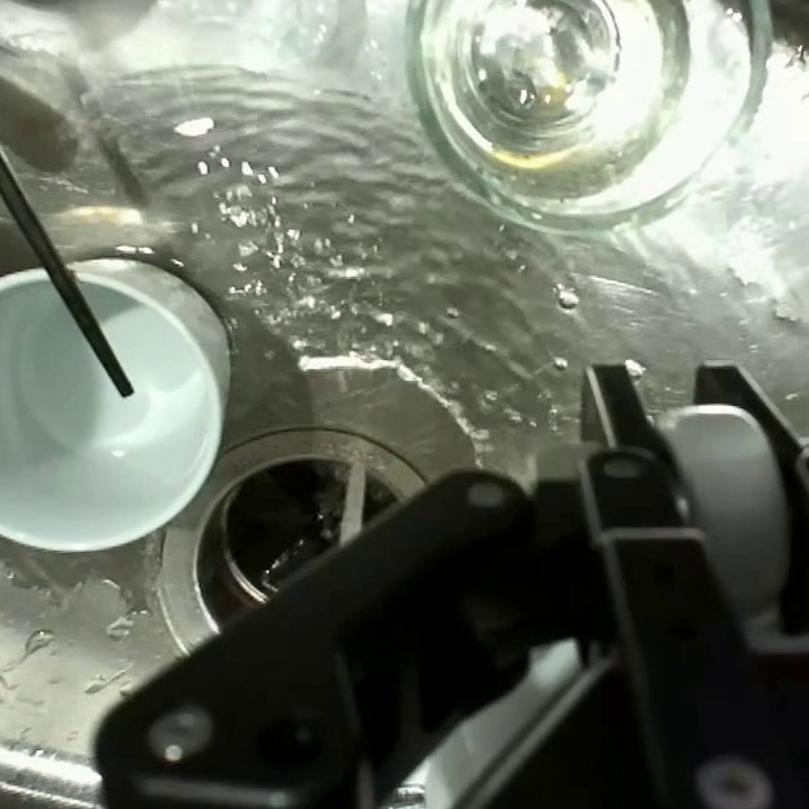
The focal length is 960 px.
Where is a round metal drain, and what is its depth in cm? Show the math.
Position in the image: (244, 539)
Endpoints: (158, 588), (367, 439)
Size in the image = √((367 − 158)² + (588 − 439)²) = 257 px
Physical size ≈ 9.9 cm
Depth = focal length × physical size / size in the image = 960 × 9.9 / 257 = 37.0 cm
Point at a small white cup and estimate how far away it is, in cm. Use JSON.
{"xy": [71, 465], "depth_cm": 32.9}
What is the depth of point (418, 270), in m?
0.355
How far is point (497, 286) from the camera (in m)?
0.359
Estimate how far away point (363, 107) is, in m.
0.337
